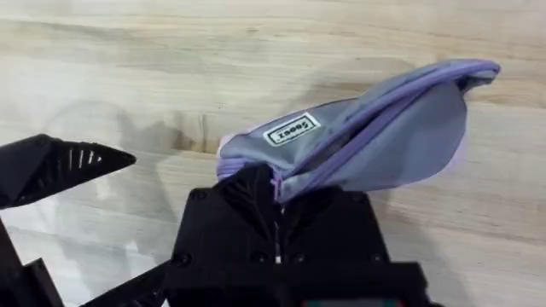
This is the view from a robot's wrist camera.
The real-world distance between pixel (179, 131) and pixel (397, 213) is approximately 0.27m.
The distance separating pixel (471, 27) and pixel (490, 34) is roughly 0.02m.
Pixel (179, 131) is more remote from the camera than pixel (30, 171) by 0.16m.
